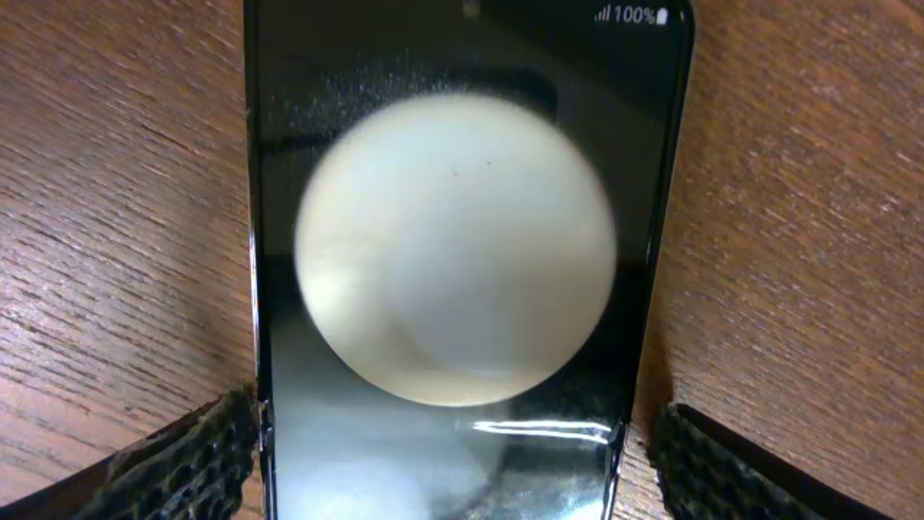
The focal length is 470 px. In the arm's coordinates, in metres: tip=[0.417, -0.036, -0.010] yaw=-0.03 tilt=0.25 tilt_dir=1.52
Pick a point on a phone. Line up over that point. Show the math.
Phone: at (370, 454)
Spot straight below the gripper: (459, 426)
Offset right in the picture ≈ -0.018 m
Offset up in the picture ≈ -0.004 m
Picture right, in the arm's axes = (cos(yaw), sin(yaw)) = (cos(-0.03), sin(-0.03)) = (1.000, -0.030)
Picture up, in the arm's axes = (-sin(yaw), cos(yaw)) = (0.030, 1.000)
Move = offset right × picture right + offset up × picture up = -0.018 × (1.000, -0.030) + (-0.004) × (0.030, 1.000) = (-0.018, -0.003) m
Goal = tip + move = (0.417, -0.036) + (-0.018, -0.003) = (0.399, -0.039) m
Length of the move = √((-0.018)² + (-0.003)²) = 0.018 m
Lined up before the move (within 0.02 m)? 0.018 < 0.02, so yes
